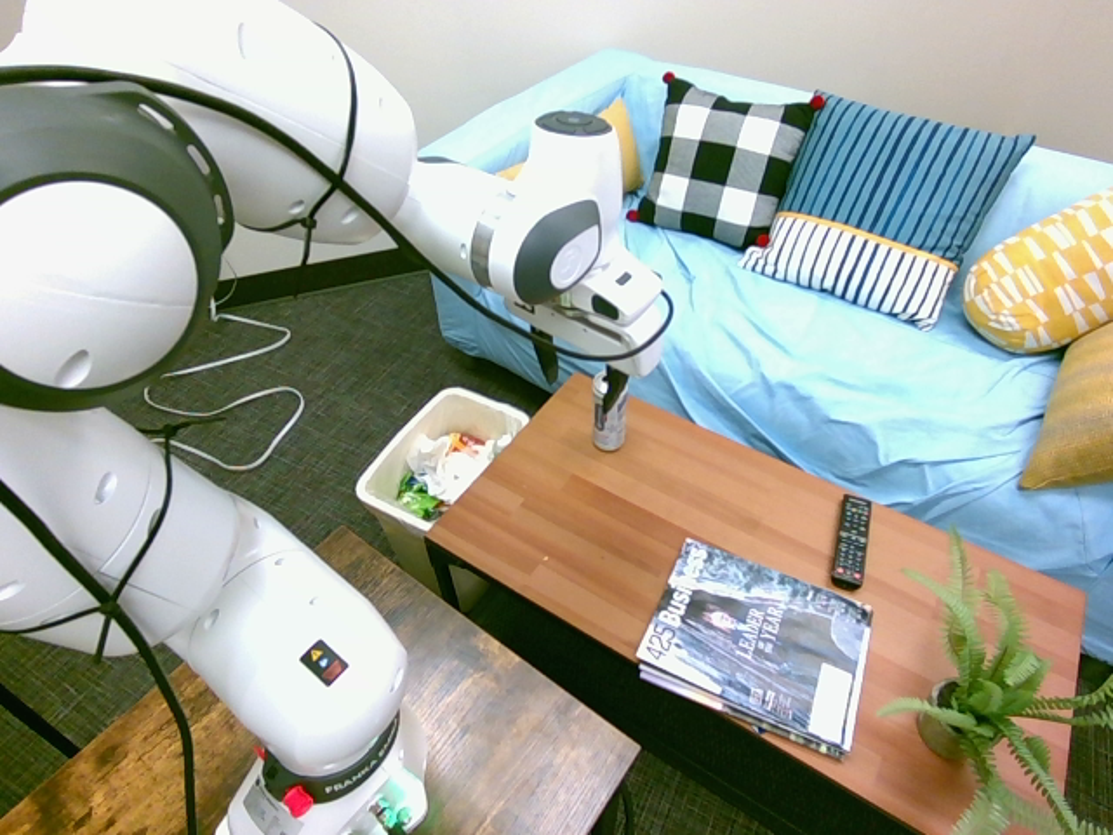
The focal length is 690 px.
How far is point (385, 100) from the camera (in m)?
0.359
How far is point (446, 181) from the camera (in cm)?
60.1
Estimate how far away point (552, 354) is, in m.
0.842
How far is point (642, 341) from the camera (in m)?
0.700
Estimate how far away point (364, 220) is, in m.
0.378
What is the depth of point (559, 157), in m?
0.580
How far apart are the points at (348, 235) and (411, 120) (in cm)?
7.1
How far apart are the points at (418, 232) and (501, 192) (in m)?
0.081
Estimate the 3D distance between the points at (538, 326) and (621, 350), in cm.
12.9
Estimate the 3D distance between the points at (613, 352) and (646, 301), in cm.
8.1
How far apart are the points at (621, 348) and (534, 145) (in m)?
0.230
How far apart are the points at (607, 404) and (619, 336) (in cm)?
12.4
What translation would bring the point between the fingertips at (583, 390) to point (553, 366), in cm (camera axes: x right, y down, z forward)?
-3.7, -3.0, -0.6
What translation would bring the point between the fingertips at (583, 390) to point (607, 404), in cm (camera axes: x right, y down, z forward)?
2.8, 1.8, -3.6
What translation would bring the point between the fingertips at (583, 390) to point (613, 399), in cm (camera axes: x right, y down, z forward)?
3.3, 1.2, -4.6
